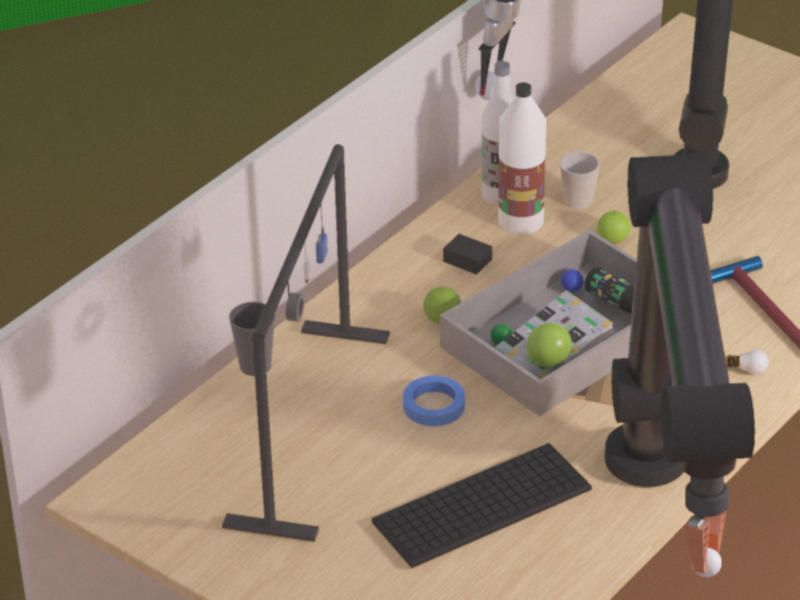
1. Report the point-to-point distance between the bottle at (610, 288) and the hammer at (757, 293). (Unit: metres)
about 0.3 meters
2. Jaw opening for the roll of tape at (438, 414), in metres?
about 0.1 meters
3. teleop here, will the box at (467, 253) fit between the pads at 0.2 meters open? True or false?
true
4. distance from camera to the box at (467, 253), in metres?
about 4.7 meters
